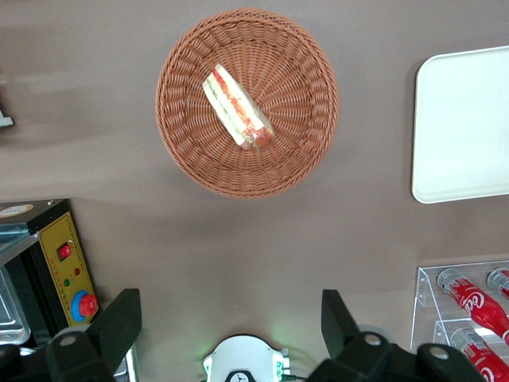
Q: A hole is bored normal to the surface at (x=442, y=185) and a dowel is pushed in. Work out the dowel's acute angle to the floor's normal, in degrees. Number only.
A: 0
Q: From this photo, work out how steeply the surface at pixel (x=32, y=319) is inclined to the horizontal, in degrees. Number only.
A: 1
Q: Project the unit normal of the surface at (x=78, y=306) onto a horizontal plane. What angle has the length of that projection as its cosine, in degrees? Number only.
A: 5
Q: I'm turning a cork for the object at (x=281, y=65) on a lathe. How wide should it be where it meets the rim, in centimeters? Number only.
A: 27.3
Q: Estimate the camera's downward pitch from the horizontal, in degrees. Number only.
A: 71
